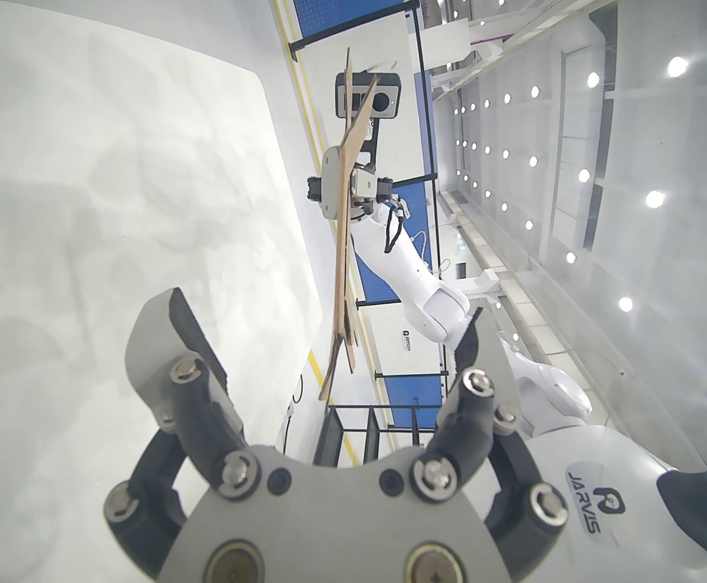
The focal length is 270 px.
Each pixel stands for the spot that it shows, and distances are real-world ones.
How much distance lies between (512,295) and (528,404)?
5.792 m

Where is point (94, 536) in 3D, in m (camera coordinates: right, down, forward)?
(-0.193, 0.192, 0.184)

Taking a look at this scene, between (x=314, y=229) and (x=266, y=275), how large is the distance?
2.146 metres

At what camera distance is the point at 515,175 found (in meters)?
5.086

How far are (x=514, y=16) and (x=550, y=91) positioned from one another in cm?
124.8

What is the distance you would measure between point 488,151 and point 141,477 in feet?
23.790

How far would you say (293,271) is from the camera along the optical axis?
1.984 feet

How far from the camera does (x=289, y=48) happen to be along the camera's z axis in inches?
90.62

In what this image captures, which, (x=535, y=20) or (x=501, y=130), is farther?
(x=501, y=130)

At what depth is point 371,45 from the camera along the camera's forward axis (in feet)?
7.127

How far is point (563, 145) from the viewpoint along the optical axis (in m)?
3.838

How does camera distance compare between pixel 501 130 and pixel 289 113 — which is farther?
pixel 501 130

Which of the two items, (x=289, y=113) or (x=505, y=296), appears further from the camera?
(x=505, y=296)

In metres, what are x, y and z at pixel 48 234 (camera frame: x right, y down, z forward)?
(-0.216, -0.046, 0.182)

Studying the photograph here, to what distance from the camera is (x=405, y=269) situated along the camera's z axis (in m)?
0.445

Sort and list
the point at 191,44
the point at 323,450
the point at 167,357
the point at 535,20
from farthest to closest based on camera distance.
the point at 535,20 > the point at 323,450 > the point at 191,44 > the point at 167,357

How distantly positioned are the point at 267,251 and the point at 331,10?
9.350 feet

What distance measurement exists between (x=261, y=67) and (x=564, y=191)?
467.6cm

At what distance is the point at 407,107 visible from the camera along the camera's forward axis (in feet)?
7.718

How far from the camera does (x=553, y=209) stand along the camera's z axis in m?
4.299

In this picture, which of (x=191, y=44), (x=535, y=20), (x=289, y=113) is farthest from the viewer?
(x=535, y=20)

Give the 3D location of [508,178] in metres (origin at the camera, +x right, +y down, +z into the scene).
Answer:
(3.528, -2.425, 5.284)

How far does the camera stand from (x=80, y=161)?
20.4cm
